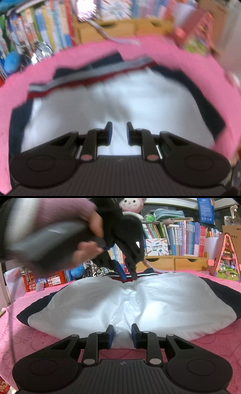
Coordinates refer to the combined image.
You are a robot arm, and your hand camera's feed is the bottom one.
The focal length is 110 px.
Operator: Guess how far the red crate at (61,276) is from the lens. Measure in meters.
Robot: 0.550 meters
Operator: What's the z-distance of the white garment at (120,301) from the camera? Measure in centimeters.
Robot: 19.5 centimeters
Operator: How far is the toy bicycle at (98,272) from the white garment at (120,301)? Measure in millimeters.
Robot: 421 millimeters
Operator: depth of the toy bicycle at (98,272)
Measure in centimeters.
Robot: 56.5 centimeters
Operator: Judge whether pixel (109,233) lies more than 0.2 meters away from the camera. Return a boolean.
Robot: False
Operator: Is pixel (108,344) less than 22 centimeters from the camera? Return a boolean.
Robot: True
